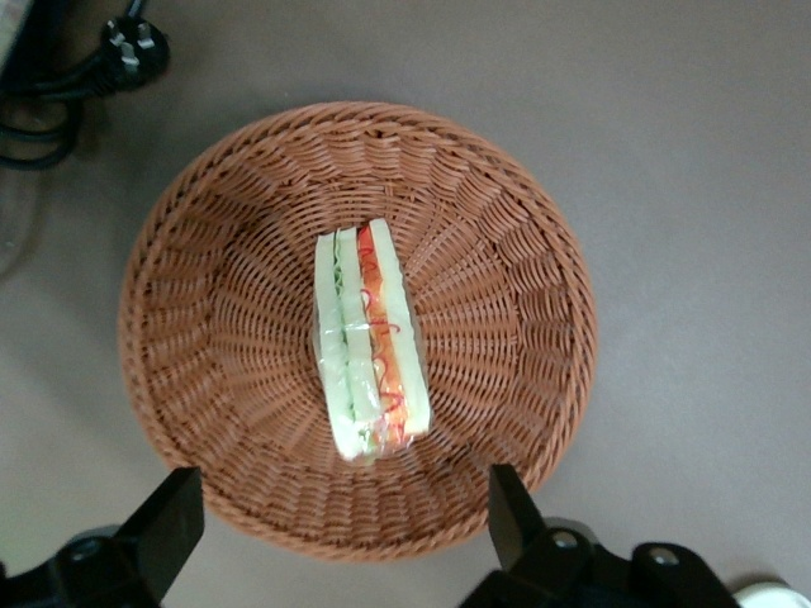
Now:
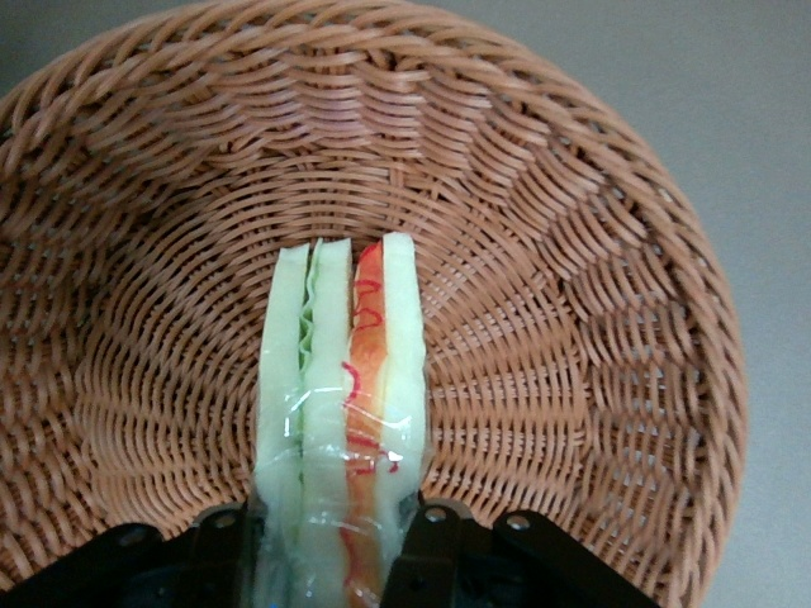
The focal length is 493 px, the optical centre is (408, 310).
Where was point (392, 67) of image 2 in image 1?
[379, 136]
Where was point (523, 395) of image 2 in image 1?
[477, 315]
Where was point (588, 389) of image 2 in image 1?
[517, 309]
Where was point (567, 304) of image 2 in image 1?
[498, 258]
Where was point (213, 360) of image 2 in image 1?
[291, 308]
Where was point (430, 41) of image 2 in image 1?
[398, 123]
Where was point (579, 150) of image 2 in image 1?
[486, 173]
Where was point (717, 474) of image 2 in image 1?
[580, 347]
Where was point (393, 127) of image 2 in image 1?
[384, 163]
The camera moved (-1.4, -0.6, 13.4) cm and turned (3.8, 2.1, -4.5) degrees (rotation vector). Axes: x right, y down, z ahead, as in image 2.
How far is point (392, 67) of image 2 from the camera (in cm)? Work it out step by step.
Match in image 1: (379, 136)
Lens distortion: small
Corrected for the turn = (379, 136) rotated by (-3.8, -2.1, 4.5) degrees = (374, 169)
Parallax in y = 169 − 67 = 102 px
Pixels from centre = 169 − 310 = -141 px
Depth = (focal length × move down − pixels from centre × move ahead) ÷ parallax = (493 × (-0.6) − (-141) × 13.4) ÷ 102 = (-295.8 − (-1889.4)) ÷ 102 = 1593.6 ÷ 102 = 15.6 cm
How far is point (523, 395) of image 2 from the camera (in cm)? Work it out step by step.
Match in image 1: (477, 315)
Lens distortion: small
Corrected for the turn = (477, 315) rotated by (-3.8, -2.1, 4.5) degrees = (457, 352)
Parallax in x = 457 − 523 = -66 px
Pixels from centre = 457 − 408 = 49 px
Depth = (focal length × move right − pixels from centre × move ahead) ÷ parallax = (493 × (-1.4) − 49 × 13.4) ÷ (-66) = (-690.2 − 656.6) ÷ (-66) = -1346.8 ÷ (-66) = 20.4 cm
